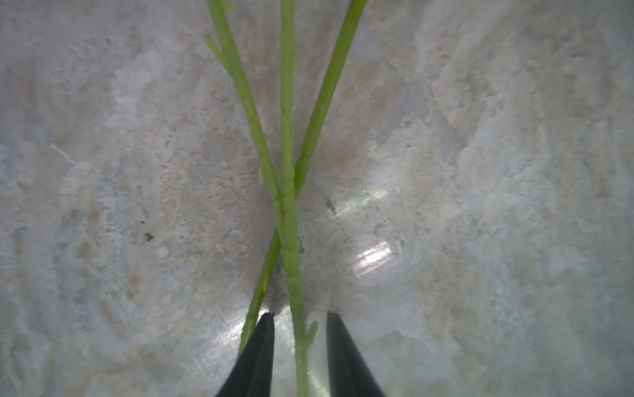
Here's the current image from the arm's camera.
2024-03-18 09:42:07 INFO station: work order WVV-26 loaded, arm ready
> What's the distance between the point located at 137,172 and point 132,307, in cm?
5.9
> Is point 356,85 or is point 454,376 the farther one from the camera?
point 454,376
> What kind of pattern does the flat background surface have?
Mottled, marble-like
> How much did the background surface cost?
The photo can't tell us what the surface cost.
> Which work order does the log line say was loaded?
The log line says work order WVV-26 was loaded.
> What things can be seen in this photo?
Green stems, a shiny surface, dark gripper tips
